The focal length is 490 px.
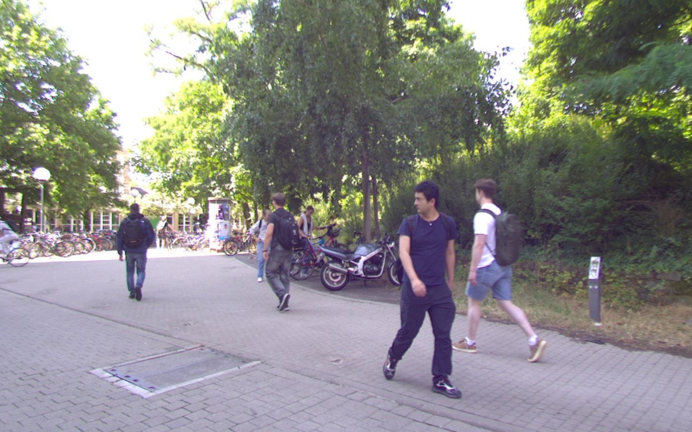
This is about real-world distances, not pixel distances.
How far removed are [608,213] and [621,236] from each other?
0.52m

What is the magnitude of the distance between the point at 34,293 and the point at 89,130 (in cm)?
2351

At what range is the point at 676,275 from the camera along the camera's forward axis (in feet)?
21.3

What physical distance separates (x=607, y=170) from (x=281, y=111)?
7.32 metres

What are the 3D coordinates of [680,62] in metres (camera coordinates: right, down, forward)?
(3.24, -1.44, 4.57)

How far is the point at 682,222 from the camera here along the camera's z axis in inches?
278

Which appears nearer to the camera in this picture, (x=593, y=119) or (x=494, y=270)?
(x=494, y=270)

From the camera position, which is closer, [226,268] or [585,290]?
[585,290]

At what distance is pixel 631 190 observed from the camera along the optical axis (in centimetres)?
812

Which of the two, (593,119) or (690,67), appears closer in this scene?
(690,67)

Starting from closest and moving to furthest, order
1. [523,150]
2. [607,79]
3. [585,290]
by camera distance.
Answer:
[607,79] < [585,290] < [523,150]

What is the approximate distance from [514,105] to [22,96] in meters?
29.9

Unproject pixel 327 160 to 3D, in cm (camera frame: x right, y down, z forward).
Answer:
(-45, -134, 1223)

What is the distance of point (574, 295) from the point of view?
7386 millimetres

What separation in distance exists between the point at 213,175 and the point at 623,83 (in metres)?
23.9

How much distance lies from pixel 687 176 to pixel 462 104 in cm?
455

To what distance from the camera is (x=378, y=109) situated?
994 cm

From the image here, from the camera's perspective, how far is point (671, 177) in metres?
8.08

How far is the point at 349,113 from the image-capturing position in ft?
31.0

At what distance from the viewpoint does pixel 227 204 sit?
23.1 metres

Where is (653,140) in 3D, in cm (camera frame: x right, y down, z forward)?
(497, -118, 765)

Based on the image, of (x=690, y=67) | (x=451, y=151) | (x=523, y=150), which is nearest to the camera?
(x=690, y=67)

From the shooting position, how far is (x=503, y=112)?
9.28 meters
